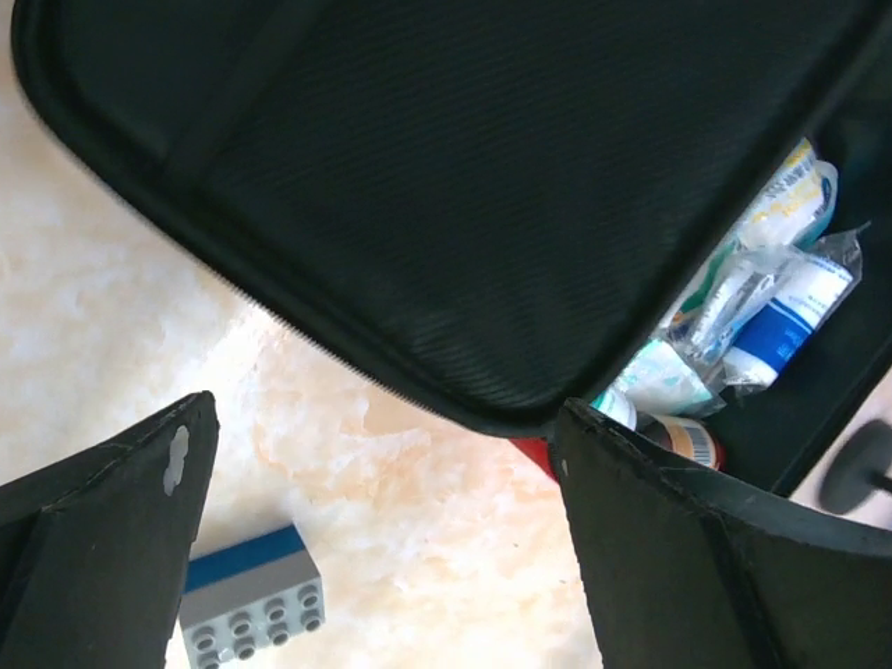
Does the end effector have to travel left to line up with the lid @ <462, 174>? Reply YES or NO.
NO
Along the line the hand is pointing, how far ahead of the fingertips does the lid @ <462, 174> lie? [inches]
3.2 inches
